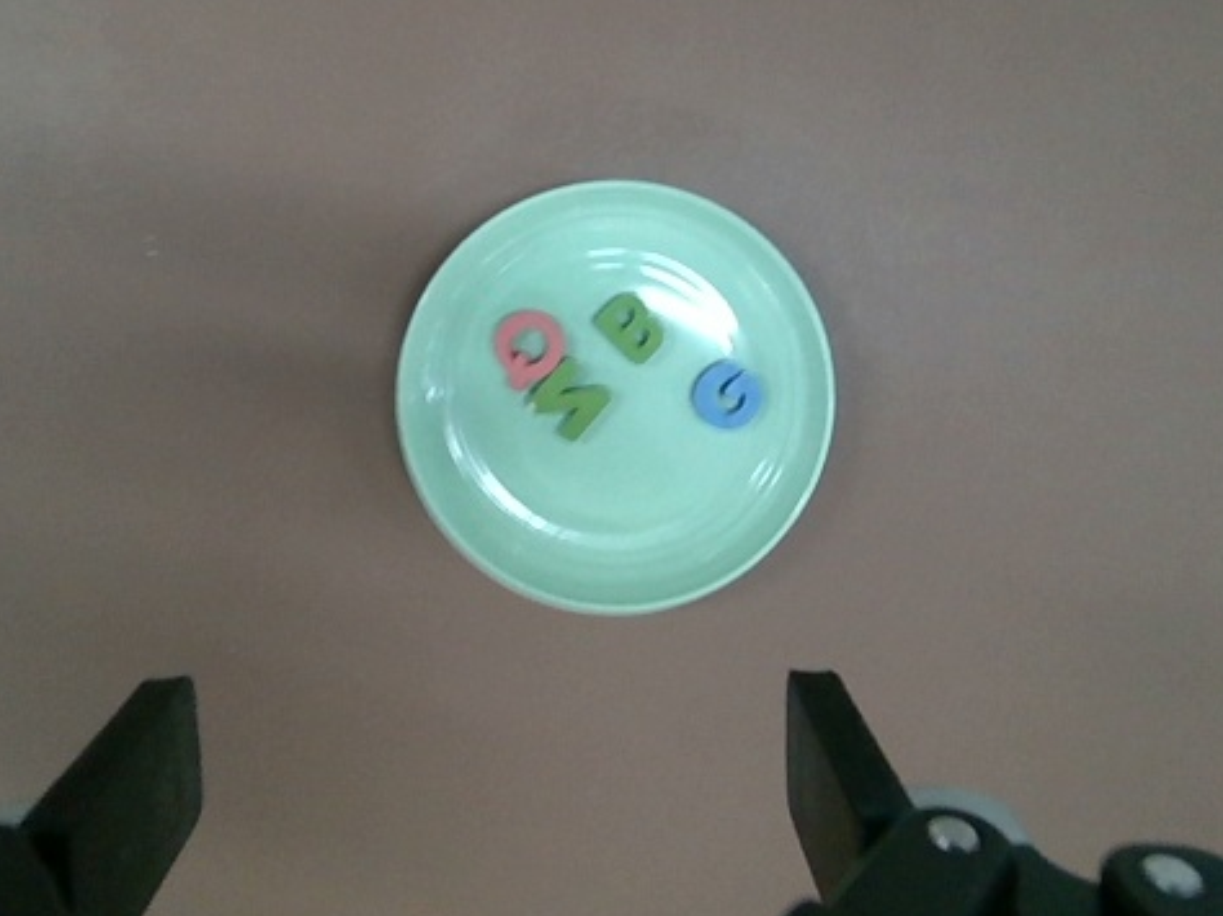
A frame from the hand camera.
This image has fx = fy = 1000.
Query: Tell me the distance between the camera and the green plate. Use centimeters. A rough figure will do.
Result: Approximately 47cm
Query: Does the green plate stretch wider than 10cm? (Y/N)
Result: Y
